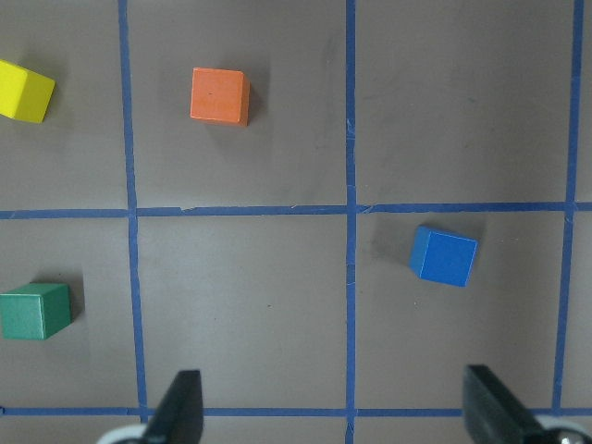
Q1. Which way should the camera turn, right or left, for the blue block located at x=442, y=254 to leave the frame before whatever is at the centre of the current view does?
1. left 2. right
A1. 1

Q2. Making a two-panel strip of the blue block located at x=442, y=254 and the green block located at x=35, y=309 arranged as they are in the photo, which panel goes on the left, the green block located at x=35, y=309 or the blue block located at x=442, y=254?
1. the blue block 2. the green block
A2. 2

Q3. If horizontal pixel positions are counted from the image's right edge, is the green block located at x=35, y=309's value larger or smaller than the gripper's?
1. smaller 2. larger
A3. 2

